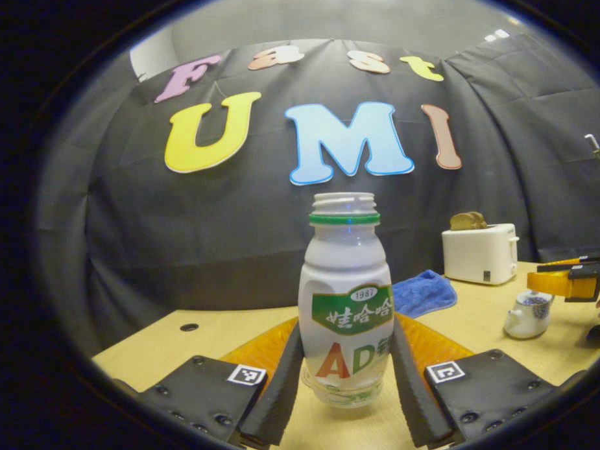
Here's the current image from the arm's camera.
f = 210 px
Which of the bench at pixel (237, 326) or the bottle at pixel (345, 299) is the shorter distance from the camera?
It looks like the bottle is nearer.
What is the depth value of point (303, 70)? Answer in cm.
Somewhere near 57.7 cm.
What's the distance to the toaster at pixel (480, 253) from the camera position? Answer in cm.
Its depth is about 38.7 cm.
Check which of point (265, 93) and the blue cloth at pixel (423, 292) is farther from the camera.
Point (265, 93) is farther.
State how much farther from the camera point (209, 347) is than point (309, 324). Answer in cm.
Approximately 26.0 cm.
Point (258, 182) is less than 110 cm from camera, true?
yes
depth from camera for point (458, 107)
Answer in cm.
Close to 59.3 cm.
